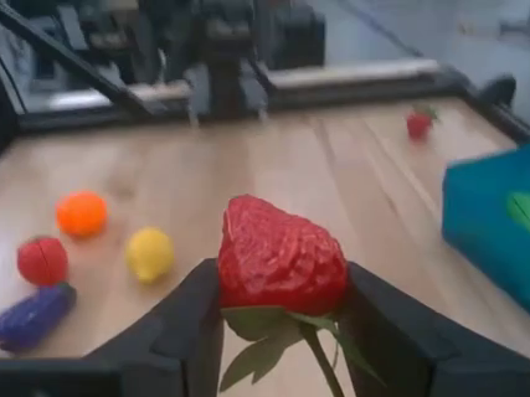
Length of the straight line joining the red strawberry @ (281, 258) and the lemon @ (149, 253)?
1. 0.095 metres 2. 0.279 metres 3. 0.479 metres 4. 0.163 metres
2.

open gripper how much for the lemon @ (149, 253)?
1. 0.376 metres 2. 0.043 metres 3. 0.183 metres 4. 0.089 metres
2.

